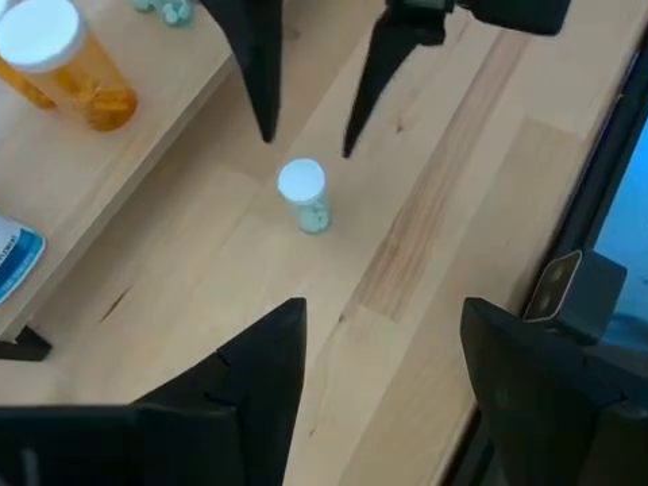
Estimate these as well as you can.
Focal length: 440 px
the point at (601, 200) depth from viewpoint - 0.29m.
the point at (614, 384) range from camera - 0.06m.
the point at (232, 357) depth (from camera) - 0.07m.
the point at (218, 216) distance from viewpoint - 0.31m.
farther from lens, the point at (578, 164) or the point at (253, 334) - The point at (578, 164).
